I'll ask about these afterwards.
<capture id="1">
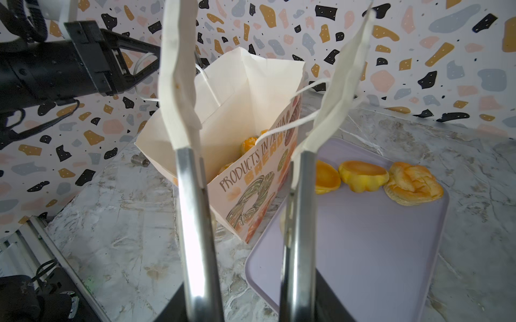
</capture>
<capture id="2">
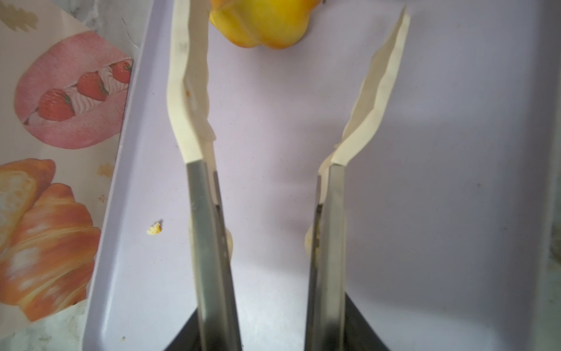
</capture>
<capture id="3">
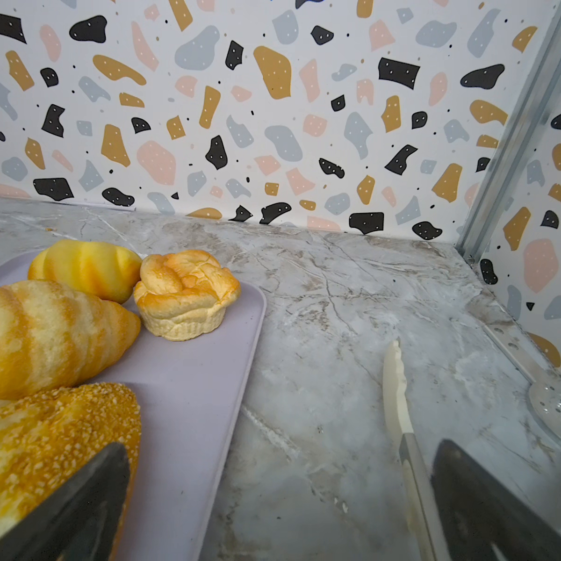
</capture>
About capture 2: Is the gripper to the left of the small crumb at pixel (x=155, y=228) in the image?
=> Nope
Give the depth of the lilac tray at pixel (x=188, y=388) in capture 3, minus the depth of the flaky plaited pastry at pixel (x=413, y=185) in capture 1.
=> -11.5 centimeters
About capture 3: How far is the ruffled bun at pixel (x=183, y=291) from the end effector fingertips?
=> ~17.9 centimeters
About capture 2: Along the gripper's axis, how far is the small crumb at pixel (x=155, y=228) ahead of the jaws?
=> ~6.2 centimeters
